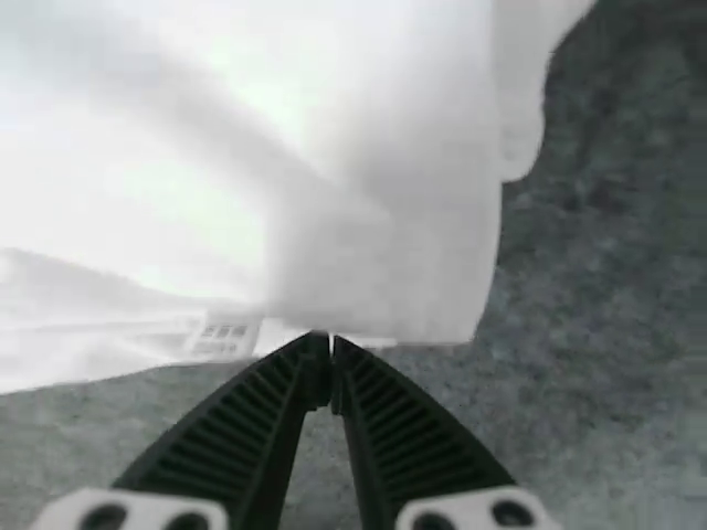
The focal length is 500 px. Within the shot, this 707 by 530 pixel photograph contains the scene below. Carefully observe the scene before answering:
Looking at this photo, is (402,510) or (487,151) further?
(487,151)

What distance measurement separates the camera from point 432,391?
6.40 inches

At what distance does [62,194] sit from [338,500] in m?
0.151

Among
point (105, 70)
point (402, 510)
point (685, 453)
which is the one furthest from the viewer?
point (685, 453)

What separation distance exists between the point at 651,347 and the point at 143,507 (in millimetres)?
138

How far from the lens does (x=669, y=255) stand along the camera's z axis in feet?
0.420

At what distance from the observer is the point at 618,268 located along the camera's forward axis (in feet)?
0.430

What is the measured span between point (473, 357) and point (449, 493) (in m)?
0.075

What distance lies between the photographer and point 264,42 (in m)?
0.103

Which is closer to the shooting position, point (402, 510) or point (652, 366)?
point (402, 510)

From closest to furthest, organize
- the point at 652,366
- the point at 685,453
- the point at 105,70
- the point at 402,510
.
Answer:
the point at 402,510
the point at 105,70
the point at 652,366
the point at 685,453

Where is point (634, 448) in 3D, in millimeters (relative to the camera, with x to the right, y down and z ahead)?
(94, 63, 173)

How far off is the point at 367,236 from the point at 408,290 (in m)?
0.019

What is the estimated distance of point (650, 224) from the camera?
123 mm

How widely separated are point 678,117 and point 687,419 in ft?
0.349

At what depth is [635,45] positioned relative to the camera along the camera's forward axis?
99 millimetres

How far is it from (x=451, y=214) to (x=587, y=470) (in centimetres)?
12.1

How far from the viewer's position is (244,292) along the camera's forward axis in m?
0.137

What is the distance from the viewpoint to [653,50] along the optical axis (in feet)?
0.325

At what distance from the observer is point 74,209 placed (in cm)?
13.0

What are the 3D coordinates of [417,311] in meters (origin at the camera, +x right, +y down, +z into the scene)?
(0.015, 0.013, 0.137)

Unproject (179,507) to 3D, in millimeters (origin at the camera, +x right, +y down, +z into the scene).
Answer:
(-26, 35, 72)

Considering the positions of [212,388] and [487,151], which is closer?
[487,151]
